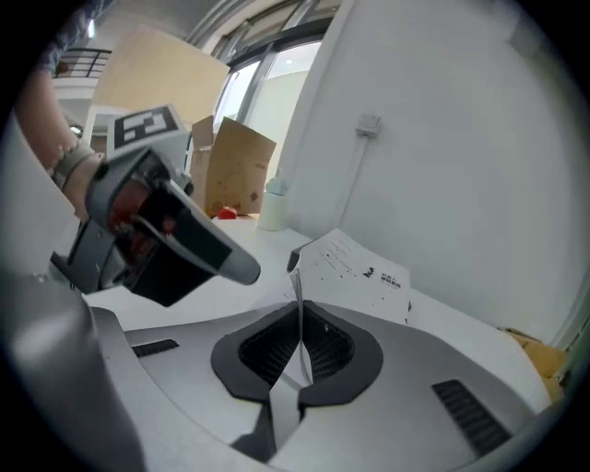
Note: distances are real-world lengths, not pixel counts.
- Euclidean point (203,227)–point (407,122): 688 mm
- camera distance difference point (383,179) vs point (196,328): 320 mm
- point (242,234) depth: 415 mm
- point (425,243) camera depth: 407 mm
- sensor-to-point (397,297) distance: 184 mm
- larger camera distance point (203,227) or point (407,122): Point (407,122)
